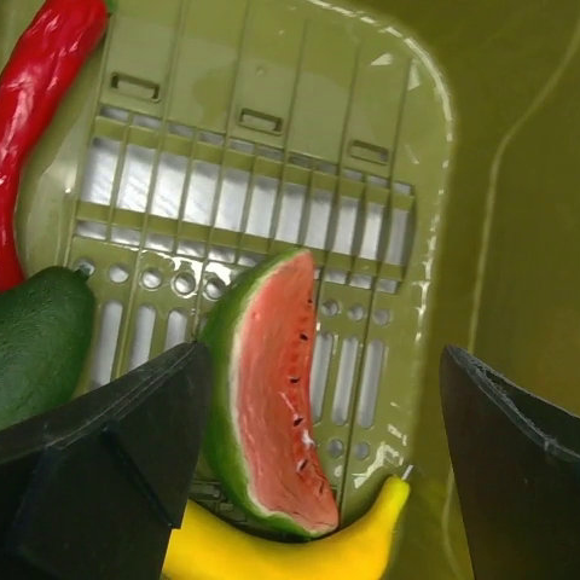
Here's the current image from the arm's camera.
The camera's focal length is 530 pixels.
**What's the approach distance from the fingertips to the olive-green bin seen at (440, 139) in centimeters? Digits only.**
19.4

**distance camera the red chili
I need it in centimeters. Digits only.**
22.3

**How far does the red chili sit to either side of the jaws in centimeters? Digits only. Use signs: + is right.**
-11.9

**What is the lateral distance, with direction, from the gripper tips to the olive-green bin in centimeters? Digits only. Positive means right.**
+6.4

